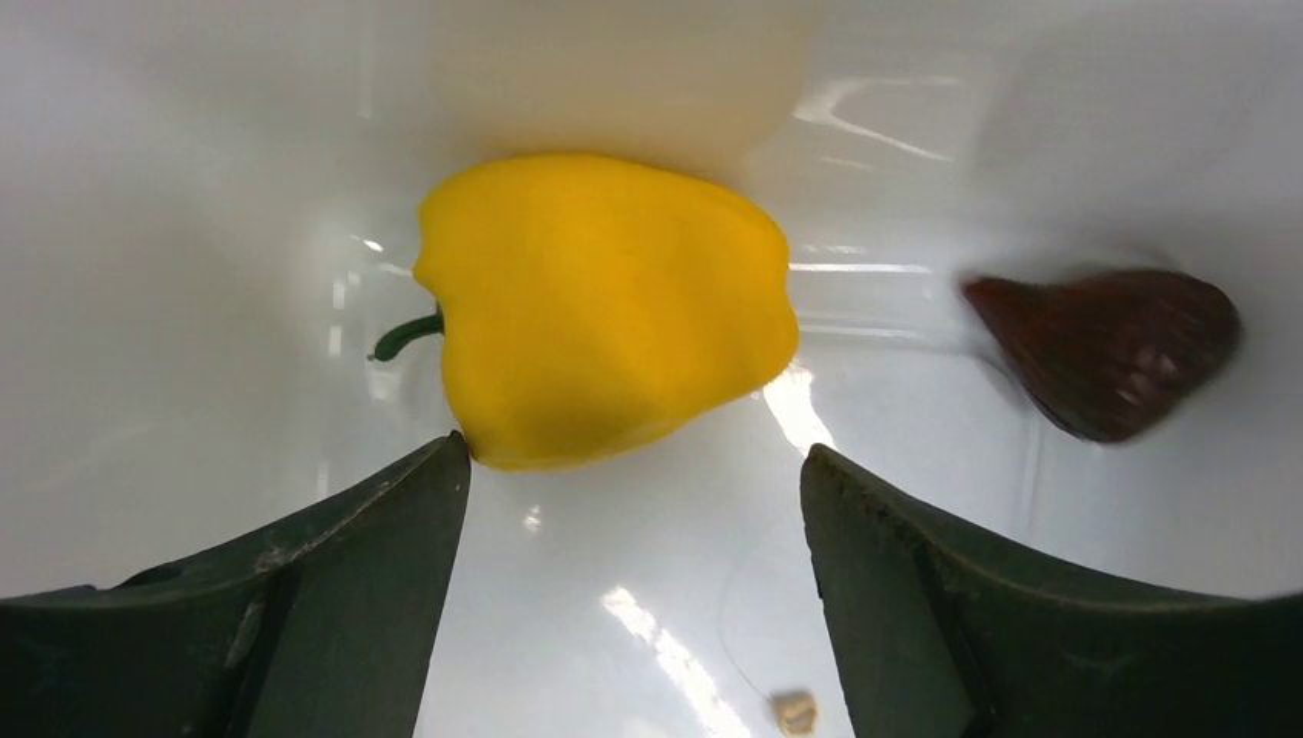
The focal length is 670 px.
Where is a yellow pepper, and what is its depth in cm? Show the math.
Location: (600, 269)
Edge pixels: (562, 153), (600, 459)
Size in pixels = sqrt((600 - 562)^2 + (459 - 153)^2) = 308 px
Physical size: about 7.1 cm
Depth = focal length * physical size / size in pixels = 670 * 7.1 / 308 = 15.4 cm
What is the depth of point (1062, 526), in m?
0.209
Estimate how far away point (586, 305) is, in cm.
14.5
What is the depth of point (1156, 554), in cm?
19.1
